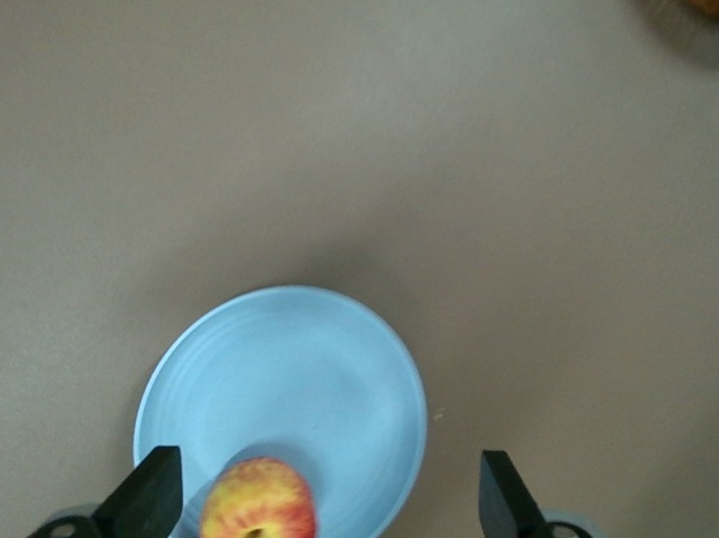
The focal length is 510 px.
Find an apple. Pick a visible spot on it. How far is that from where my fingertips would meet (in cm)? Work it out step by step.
Where the fingertips would meet: pixel (333, 480), depth ~ 16.4 cm
Apple: pixel (258, 528), depth ~ 30.3 cm
Forward = object depth - fingertip depth = 30.3 - 16.4 = 13.9 cm
Right of the fingertips ~ -5.4 cm
Down from the fingertips ~ 8.2 cm
Straight-line distance = sqrt(forward**2 + right**2 + down**2) = sqrt(13.9**2 + (-5.4)**2 + 8.2**2) = 17.0 cm
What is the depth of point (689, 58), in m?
0.52
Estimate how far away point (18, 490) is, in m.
0.31
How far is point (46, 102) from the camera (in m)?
0.32
